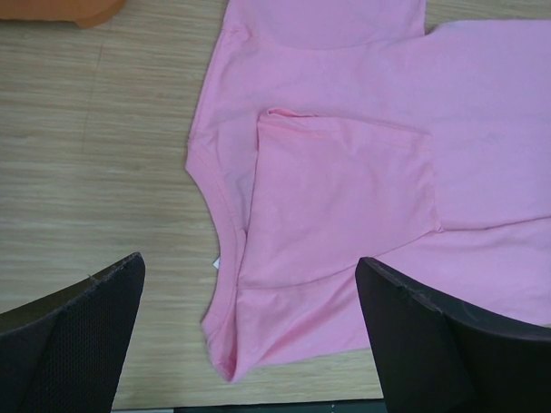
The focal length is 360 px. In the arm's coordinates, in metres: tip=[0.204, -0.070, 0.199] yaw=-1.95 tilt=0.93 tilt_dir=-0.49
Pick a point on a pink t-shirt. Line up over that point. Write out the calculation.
Pink t-shirt: at (354, 135)
Spot straight below the gripper: (226, 248)
Error right in the picture: about 0.127 m
Error up in the picture: about 0.111 m
Picture right, in the arm's axes = (cos(yaw), sin(yaw)) = (cos(-1.95), sin(-1.95)) = (-0.370, -0.929)
Picture up, in the arm's axes = (-sin(yaw), cos(yaw)) = (0.929, -0.370)
Move = error right * picture right + error up * picture up = 0.127 * (-0.370, -0.929) + 0.111 * (0.929, -0.370) = (0.056, -0.159) m
New position = tip + move = (0.204, -0.070) + (0.056, -0.159) = (0.260, -0.229) m
Length of the move = sqrt(0.056^2 + (-0.159)^2) = 0.169 m
Lined up before the move (within 0.02 m)? 0.169 >= 0.02, so no
